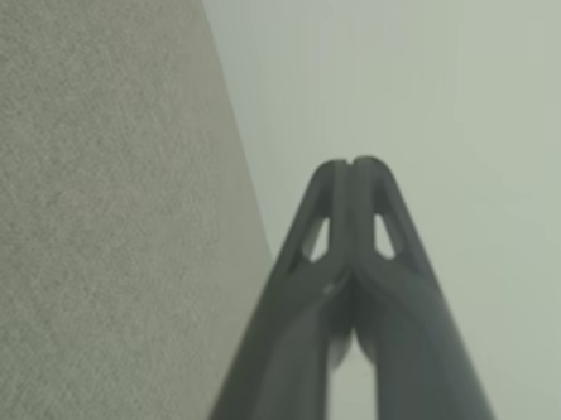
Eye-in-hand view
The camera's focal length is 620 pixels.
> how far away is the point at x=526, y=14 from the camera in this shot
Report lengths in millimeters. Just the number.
592
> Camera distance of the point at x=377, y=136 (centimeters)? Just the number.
71.5
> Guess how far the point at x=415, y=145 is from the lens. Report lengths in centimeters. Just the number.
71.8
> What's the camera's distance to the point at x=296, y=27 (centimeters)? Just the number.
63.9
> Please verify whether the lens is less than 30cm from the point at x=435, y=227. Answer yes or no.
no
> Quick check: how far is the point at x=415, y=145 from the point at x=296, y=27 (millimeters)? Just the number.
200
